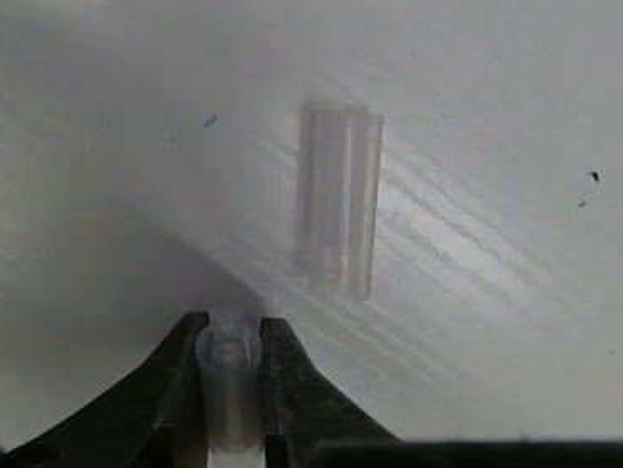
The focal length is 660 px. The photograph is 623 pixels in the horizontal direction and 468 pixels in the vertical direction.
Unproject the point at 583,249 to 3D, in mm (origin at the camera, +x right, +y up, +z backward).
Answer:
(68, -4, -168)

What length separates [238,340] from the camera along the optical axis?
125mm

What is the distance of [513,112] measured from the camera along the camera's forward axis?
0.152 metres

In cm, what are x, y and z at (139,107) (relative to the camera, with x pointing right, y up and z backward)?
(-3.5, 2.5, -12.9)

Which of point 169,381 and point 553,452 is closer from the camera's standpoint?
point 553,452

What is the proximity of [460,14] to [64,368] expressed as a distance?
0.377ft

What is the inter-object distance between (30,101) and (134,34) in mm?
24

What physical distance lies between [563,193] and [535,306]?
1.16 inches

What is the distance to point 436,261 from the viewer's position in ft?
0.517

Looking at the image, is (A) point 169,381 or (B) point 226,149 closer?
(A) point 169,381

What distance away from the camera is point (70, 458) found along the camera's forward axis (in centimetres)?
6.8

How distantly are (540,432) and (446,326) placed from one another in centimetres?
4.6

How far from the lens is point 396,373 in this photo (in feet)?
0.537

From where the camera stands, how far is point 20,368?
0.451 ft

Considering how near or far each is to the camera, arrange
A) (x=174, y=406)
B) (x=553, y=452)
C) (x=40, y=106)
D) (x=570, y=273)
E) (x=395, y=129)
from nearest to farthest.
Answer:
1. (x=553, y=452)
2. (x=174, y=406)
3. (x=40, y=106)
4. (x=395, y=129)
5. (x=570, y=273)

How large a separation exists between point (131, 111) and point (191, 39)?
0.019 meters

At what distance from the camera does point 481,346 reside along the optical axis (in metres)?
0.168

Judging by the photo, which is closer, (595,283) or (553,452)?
(553,452)

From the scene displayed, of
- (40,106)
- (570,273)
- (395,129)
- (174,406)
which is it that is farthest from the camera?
(570,273)

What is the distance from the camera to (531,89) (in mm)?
152

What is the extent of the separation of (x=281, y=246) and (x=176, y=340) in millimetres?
35

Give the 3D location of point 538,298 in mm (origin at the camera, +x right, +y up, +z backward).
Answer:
(57, -16, -169)

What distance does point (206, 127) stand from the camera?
134 millimetres
